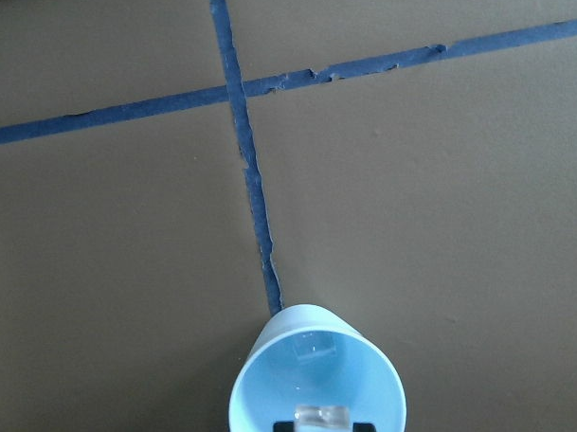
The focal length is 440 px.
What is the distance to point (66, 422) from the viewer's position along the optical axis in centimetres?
27.2

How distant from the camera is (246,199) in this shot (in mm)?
268

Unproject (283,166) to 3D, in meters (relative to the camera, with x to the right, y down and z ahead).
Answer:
(-0.003, -0.030, 0.268)

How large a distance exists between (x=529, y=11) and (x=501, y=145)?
8.3 cm

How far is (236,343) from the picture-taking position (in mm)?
272

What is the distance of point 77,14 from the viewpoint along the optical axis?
0.854 ft

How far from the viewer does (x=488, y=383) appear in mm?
277

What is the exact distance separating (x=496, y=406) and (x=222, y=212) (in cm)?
21.2

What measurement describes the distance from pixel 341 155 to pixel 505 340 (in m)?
0.155

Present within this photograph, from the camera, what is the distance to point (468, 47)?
0.267m

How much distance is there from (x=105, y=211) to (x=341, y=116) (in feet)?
0.509

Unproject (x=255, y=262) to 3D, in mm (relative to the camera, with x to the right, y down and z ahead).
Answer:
(-20, 29, 270)

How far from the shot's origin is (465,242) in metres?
0.273

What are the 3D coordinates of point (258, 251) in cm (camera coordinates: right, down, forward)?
(-1.9, 2.2, 27.0)

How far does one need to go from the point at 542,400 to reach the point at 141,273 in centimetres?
26.5

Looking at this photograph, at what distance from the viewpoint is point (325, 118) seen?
26.7 centimetres

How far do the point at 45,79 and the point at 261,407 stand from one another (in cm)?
22.9

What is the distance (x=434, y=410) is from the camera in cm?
27.7
